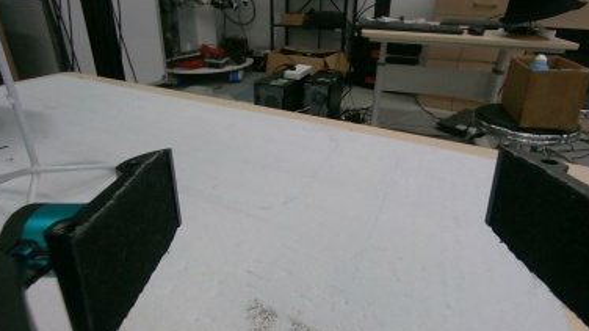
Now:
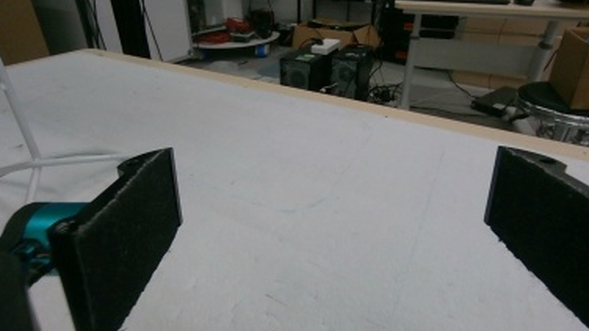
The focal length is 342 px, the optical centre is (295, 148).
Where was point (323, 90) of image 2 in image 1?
[295, 112]
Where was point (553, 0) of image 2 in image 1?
[501, 31]
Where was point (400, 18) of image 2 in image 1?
[367, 45]
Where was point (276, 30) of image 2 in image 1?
[250, 56]
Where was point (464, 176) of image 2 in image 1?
[415, 177]
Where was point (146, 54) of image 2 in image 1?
[122, 79]
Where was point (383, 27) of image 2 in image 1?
[351, 54]
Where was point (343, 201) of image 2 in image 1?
[312, 199]
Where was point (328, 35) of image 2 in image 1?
[300, 61]
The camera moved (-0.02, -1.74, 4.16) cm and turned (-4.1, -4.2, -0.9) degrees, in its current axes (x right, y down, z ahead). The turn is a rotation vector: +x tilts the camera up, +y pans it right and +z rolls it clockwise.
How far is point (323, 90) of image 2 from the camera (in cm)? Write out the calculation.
In image 1: (295, 112)
Lens distortion: small
Corrected for the turn = (295, 112) rotated by (4.1, 4.2, 0.9) degrees = (321, 87)
Disparity in y = 87 - 90 = -3 px, too small to triangulate
Depth ≈ 173.6 cm
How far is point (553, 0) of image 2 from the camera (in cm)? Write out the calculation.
In image 1: (501, 31)
Lens distortion: small
Corrected for the turn = (501, 31) rotated by (4.1, 4.2, 0.9) degrees = (546, 0)
Disparity in x = 546 - 553 = -7 px, too small to triangulate
Depth ≈ 130.2 cm
